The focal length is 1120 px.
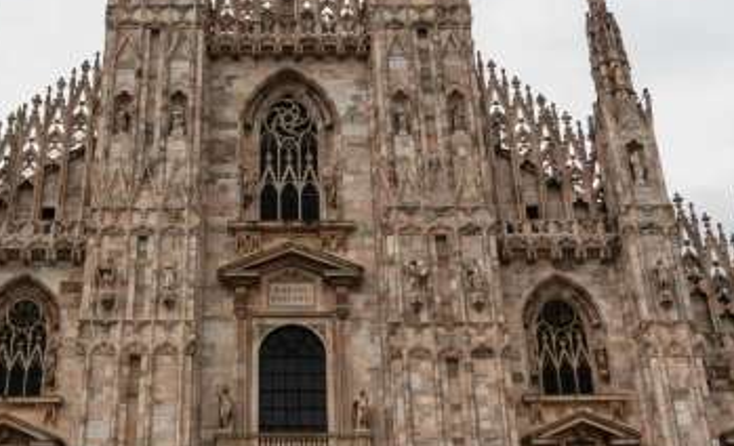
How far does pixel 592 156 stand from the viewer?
28456mm

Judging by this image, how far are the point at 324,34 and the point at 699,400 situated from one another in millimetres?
13034

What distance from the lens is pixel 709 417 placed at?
24.1 meters

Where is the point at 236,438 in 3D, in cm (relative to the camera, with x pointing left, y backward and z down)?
(274, -2326, 452)

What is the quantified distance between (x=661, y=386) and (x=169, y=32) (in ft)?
47.8

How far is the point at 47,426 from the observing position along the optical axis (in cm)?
2350

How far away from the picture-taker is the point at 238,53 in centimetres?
2918

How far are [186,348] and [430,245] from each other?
5995 millimetres

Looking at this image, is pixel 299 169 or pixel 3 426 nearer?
pixel 3 426

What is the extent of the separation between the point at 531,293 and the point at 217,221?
7519 millimetres

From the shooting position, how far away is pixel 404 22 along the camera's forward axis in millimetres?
29179

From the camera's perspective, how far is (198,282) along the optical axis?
25218 mm

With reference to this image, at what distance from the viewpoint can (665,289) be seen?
25251mm

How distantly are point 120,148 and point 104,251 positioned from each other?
292cm

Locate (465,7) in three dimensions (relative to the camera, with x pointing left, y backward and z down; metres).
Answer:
(-2.51, -29.53, -5.55)

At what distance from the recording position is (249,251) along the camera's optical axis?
26.3 metres

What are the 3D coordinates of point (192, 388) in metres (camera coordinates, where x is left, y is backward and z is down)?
(3.70, -23.47, 3.50)

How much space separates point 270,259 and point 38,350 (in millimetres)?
5669

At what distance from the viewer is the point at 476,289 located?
82.1 feet
